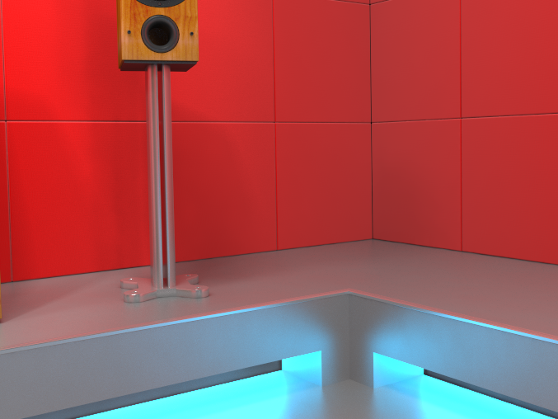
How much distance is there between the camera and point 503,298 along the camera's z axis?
1912 mm

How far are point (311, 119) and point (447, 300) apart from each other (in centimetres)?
122

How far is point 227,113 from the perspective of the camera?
2.70 metres

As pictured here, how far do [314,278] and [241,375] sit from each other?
1.22 feet

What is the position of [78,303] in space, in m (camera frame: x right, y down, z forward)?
(-0.54, 0.25, 1.98)

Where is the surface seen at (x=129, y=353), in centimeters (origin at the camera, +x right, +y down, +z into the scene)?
(-34, 33, 169)

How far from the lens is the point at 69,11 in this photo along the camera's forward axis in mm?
2347

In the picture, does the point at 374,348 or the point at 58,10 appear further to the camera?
the point at 58,10

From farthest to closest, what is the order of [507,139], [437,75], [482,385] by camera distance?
[437,75] → [507,139] → [482,385]

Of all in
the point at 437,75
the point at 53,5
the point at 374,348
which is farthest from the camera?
the point at 437,75

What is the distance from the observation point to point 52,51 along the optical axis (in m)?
2.33

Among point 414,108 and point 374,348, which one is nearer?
point 374,348

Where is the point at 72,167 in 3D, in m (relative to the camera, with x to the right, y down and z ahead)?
(-0.67, -0.14, 2.39)

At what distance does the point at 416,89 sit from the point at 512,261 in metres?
0.80

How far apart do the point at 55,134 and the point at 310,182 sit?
1036 millimetres

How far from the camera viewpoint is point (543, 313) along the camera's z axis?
174cm

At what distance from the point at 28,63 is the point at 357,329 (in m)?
1.30

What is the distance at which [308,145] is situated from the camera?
115 inches

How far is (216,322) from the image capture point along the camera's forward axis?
1.81 meters

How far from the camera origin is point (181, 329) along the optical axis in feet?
5.78

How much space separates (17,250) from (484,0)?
5.89 feet

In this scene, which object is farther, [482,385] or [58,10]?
[58,10]

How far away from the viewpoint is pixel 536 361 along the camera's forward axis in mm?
1550
